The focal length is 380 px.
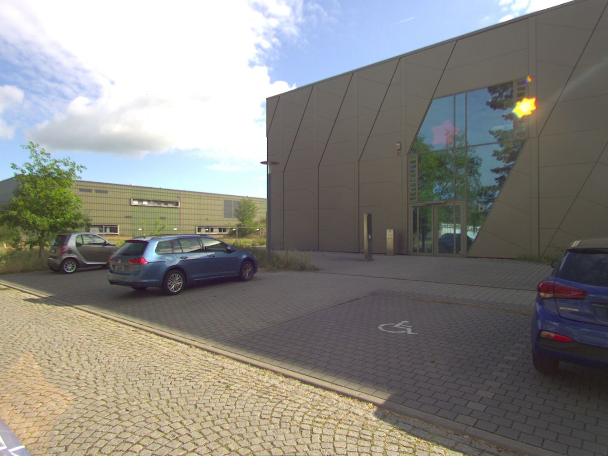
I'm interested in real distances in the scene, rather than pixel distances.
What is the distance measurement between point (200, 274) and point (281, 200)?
14684 mm

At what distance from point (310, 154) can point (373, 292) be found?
1492 centimetres

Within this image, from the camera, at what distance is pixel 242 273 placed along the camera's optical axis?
11.3m

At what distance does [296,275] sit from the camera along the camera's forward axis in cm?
1263

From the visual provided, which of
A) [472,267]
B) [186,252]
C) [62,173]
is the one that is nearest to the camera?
[186,252]

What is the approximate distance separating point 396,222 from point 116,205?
64.7m

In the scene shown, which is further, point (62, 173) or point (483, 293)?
point (62, 173)

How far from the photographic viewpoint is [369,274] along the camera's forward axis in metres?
12.4

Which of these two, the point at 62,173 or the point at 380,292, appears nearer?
the point at 380,292

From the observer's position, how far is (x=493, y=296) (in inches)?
336

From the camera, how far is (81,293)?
9.97 m

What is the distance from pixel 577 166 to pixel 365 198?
9125 mm

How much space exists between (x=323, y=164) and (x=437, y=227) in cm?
749

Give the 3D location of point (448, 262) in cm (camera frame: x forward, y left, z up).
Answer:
(1562, -585, -135)

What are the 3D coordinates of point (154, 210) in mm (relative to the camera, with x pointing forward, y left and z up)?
(76176, 30651, 3543)

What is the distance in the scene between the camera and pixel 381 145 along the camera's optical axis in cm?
2006

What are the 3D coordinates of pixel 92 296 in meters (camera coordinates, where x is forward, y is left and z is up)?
(9.37, 5.36, -1.70)

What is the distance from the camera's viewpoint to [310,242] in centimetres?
2286

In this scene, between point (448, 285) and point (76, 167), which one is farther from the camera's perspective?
point (76, 167)

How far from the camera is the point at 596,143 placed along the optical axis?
48.0ft

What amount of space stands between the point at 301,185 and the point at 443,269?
37.9 feet

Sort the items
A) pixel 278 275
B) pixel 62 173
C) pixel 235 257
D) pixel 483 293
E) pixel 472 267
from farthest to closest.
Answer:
pixel 62 173, pixel 472 267, pixel 278 275, pixel 235 257, pixel 483 293

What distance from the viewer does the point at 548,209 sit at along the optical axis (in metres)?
15.5
